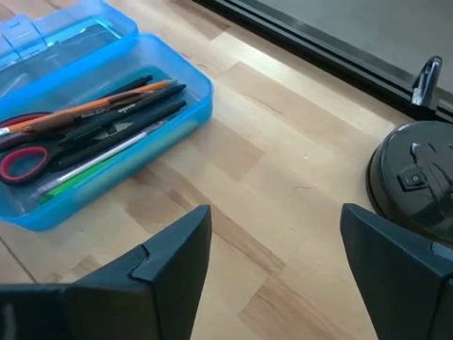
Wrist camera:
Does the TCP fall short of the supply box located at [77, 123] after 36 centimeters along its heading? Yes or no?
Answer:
No
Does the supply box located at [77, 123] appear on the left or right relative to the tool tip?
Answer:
The lateral correction needed for the supply box located at [77, 123] is to the left.
